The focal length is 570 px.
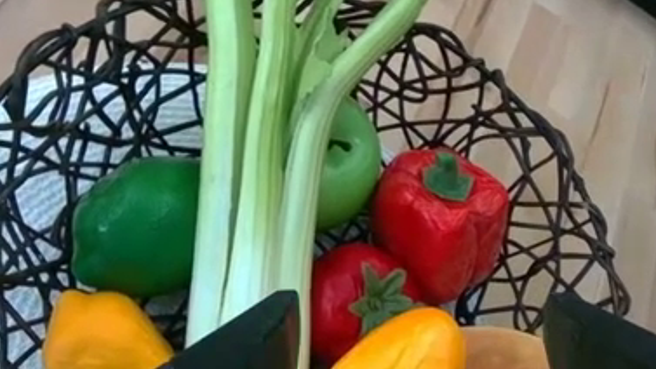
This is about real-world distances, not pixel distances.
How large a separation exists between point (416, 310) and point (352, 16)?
0.496ft

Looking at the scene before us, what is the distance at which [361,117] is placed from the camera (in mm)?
302

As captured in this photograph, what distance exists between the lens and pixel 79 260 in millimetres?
262

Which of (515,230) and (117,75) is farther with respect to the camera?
(515,230)

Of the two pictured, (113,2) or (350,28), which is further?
(350,28)

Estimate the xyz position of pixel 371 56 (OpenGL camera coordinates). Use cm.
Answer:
(2.1, 5.9, -26.3)

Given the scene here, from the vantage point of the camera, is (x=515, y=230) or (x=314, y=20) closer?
(x=314, y=20)

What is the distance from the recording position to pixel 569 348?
3.53 inches

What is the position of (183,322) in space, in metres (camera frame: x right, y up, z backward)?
(-0.073, -0.071, -0.292)

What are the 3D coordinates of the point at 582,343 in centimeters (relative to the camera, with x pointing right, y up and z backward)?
(4.1, -2.5, -8.5)

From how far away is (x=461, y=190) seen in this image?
0.289m

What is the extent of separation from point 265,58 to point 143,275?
11.2cm

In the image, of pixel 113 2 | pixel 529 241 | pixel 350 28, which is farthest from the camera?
pixel 529 241

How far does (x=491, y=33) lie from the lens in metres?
0.470

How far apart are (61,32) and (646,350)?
23.7 cm

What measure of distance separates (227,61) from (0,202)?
0.111m

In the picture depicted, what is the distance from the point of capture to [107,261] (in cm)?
25.7

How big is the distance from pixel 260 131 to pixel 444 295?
128 mm

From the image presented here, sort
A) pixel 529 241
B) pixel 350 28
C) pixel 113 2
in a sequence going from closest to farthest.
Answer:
pixel 113 2 < pixel 350 28 < pixel 529 241

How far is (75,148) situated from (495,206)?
21.5cm

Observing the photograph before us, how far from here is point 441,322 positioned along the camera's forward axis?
243 mm

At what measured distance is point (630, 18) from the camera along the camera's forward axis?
0.535 metres

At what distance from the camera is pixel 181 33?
0.942ft
